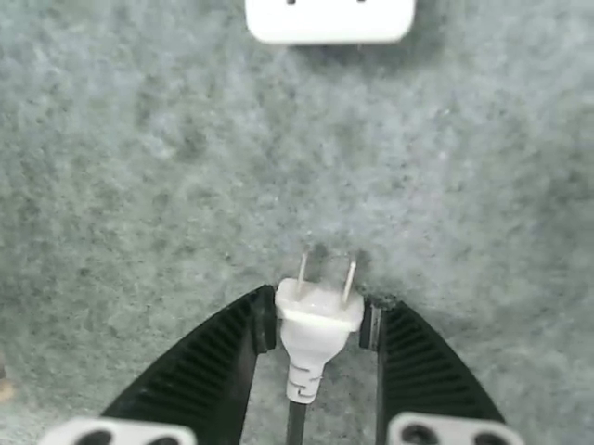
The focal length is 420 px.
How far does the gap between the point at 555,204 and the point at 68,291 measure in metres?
0.156

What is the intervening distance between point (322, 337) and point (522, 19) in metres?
0.094

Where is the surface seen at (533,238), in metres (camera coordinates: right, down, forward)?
(0.067, 0.005, 0.119)

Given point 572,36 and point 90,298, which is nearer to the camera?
point 572,36

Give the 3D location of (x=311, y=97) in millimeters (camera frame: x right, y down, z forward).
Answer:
(5, -31, 109)

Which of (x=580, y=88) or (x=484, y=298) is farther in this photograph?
(x=484, y=298)

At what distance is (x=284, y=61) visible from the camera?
0.105 metres

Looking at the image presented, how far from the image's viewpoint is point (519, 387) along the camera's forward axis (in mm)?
144

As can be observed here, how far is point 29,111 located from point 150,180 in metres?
0.037

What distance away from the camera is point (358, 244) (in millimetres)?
127

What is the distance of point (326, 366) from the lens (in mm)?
150

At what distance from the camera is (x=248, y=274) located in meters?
0.136

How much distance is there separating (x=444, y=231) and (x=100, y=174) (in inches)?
4.02

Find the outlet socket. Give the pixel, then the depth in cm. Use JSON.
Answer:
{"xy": [329, 20], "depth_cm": 8.4}

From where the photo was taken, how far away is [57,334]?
0.157 meters

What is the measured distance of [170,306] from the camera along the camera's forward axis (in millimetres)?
145

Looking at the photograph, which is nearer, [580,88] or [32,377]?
[580,88]

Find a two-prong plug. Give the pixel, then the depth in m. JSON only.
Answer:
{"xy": [316, 324], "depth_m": 0.119}

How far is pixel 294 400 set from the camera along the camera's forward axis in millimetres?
149
